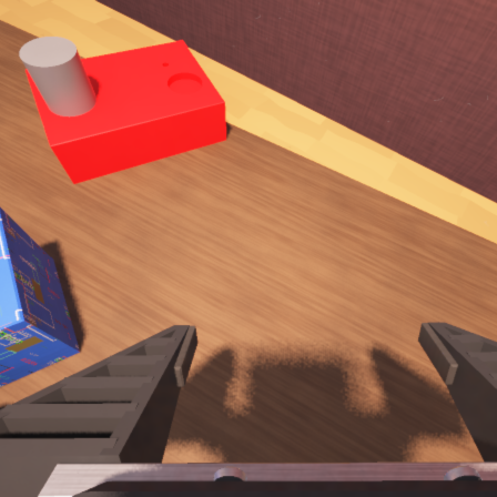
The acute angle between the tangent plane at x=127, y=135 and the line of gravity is 0°.
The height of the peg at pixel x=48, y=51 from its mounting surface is 1.3 inches.
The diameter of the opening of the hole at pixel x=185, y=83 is 1.0 inches.
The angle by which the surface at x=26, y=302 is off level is 90°.
